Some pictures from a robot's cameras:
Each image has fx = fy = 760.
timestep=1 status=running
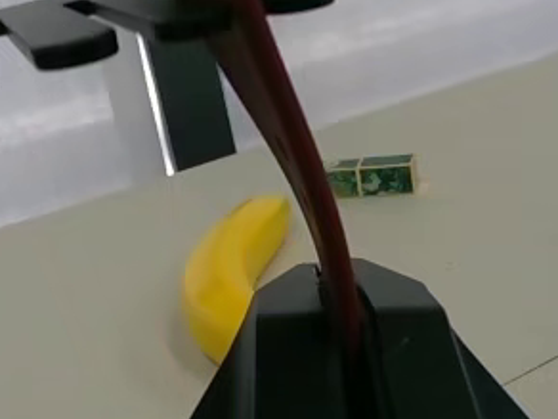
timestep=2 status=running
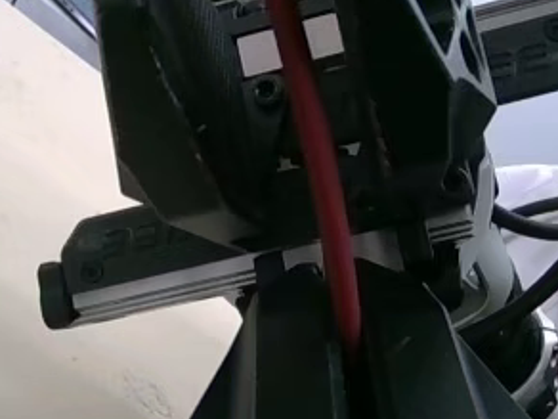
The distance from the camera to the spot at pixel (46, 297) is 137 millimeters.
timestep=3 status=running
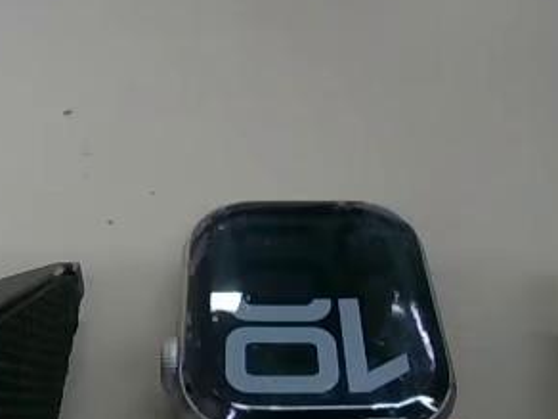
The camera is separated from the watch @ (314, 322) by 96 millimeters.
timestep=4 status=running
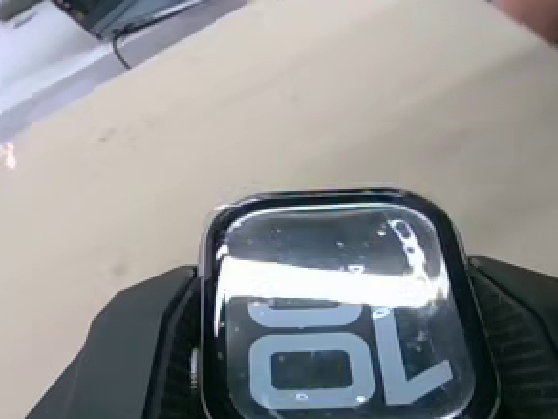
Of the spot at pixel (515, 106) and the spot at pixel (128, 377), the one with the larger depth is the spot at pixel (515, 106).
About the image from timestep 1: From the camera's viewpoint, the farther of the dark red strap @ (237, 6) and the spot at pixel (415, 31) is the spot at pixel (415, 31).
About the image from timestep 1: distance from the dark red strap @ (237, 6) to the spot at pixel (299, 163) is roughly 15 millimeters
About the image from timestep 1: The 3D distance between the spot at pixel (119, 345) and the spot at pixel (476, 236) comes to 208 millimeters.
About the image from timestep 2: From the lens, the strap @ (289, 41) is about 74 millimeters away.
